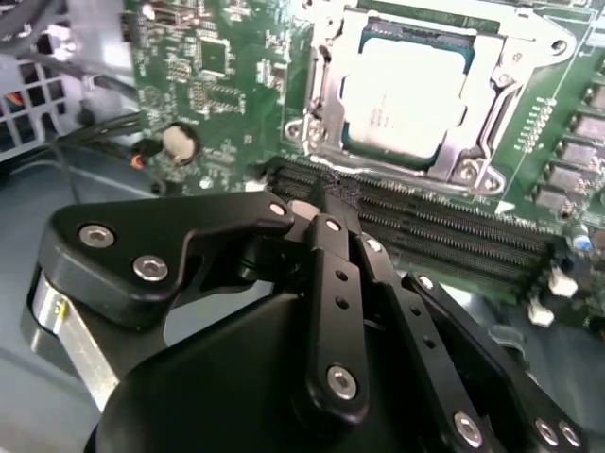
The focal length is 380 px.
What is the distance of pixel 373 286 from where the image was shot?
103 millimetres

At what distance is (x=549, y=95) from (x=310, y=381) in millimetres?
140

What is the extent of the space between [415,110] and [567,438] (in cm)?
11.7

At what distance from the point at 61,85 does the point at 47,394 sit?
0.185 metres

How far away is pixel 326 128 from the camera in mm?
171

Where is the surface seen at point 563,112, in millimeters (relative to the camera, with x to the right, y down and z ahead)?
(98, -42, 139)

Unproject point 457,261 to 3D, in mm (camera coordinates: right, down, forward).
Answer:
(79, 19, 189)

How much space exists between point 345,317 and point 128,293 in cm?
4.2

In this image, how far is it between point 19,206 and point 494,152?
255 mm

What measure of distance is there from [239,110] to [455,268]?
13.6cm

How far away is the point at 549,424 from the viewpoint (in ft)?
0.258

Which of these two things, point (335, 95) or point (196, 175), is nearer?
point (335, 95)

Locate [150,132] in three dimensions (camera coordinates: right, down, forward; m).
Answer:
(-0.088, -0.054, 0.220)

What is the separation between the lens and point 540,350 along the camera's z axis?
17.4 centimetres

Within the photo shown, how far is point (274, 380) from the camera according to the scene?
66 millimetres

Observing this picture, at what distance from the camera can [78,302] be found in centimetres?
6.9

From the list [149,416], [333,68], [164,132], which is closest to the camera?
[149,416]

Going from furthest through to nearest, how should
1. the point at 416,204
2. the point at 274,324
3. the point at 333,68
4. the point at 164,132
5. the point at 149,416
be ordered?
the point at 164,132 → the point at 416,204 → the point at 333,68 → the point at 274,324 → the point at 149,416

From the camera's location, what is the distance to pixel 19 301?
16.8cm

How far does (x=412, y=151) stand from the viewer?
0.161 metres

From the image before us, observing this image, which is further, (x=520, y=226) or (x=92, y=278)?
(x=520, y=226)

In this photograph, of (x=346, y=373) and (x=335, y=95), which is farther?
(x=335, y=95)

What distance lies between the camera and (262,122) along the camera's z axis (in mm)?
189
